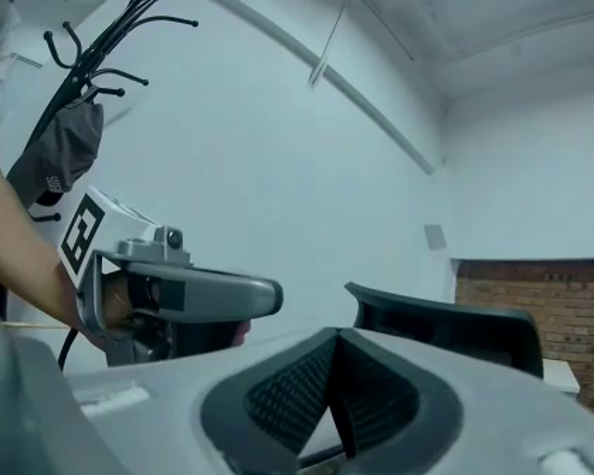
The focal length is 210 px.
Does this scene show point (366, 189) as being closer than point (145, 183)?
No

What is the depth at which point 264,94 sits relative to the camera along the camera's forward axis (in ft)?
2.93

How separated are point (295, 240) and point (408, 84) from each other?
1698mm

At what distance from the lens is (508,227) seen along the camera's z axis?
1.13 m

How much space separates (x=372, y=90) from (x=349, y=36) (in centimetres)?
44.0

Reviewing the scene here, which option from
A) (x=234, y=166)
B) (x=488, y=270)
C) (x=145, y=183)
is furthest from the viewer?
(x=488, y=270)

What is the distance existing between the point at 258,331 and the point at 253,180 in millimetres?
626

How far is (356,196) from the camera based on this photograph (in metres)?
1.17

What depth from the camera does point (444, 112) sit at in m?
1.77

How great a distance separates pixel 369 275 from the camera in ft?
4.02

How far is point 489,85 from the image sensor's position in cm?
132.2

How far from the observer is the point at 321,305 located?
3.442 ft

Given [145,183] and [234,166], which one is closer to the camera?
[145,183]

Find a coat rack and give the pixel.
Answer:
[98,43]

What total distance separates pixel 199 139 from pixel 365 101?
100.7cm

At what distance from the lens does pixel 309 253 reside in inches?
40.13

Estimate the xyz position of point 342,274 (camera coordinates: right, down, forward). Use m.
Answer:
(0.238, 0.200, 1.122)

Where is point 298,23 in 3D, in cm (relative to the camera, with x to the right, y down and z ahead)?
(-5.2, -119.7, 89.1)
